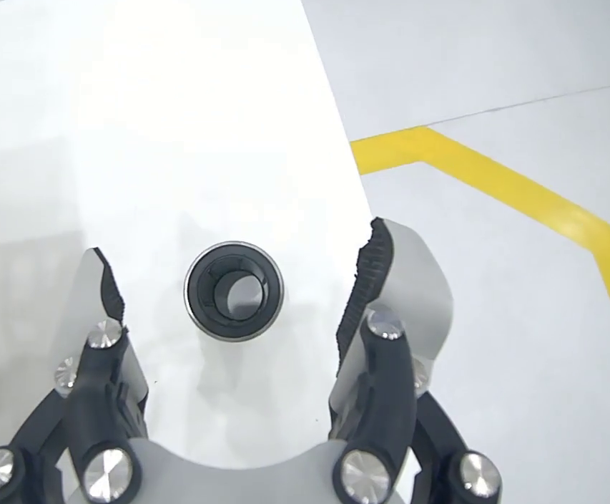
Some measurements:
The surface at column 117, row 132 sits 24.6 cm from the camera.
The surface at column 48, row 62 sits 24.6 cm from the camera.
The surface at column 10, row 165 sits 23.0 cm from the camera.
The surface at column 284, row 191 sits 25.4 cm from the camera.
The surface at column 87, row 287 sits 9.2 cm from the camera.
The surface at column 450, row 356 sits 84.7 cm from the camera.
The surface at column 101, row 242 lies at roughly 23.2 cm from the camera.
